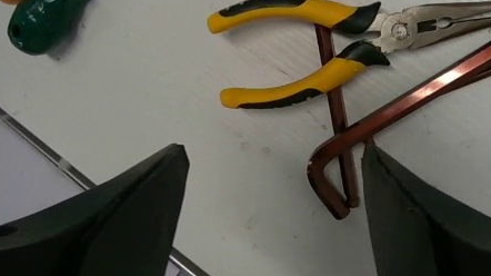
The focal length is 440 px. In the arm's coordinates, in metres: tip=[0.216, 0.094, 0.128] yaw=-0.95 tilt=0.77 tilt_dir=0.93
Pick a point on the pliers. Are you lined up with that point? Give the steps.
Pliers: at (419, 27)
Going straight down, the gripper lands at: (336, 106)
Error right in the image ≈ 0.045 m
Error up in the image ≈ 0.045 m
Image right, in the arm's axes = (cos(yaw), sin(yaw)) = (cos(-0.95), sin(-0.95)) = (0.582, -0.813)
Image up, in the arm's axes = (-sin(yaw), cos(yaw)) = (0.813, 0.582)
Move = error right × image right + error up × image up = 0.045 × (0.582, -0.813) + 0.045 × (0.813, 0.582) = (0.063, -0.010) m
Goal = tip + move = (0.216, 0.094) + (0.063, -0.010) = (0.279, 0.084) m
Length of the move = √(0.063² + (-0.010)²) = 0.064 m
Lined up (within 0.02 m)? 0.064 ≥ 0.02, so no
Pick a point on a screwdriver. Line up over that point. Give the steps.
Screwdriver: at (43, 19)
Going straight down, the gripper lands at: (336, 106)
Error right in the image ≈ -0.189 m
Error up in the image ≈ 0.050 m
Image right, in the arm's axes = (cos(yaw), sin(yaw)) = (cos(-0.95), sin(-0.95)) = (0.582, -0.813)
Image up, in the arm's axes = (-sin(yaw), cos(yaw)) = (0.813, 0.582)
Move = error right × image right + error up × image up = -0.189 × (0.582, -0.813) + 0.050 × (0.813, 0.582) = (-0.069, 0.183) m
Goal = tip + move = (0.216, 0.094) + (-0.069, 0.183) = (0.147, 0.277) m
Length of the move = √((-0.069)² + 0.183²) = 0.196 m
Lined up before the move (within 0.02 m)? 0.196 ≥ 0.02, so no
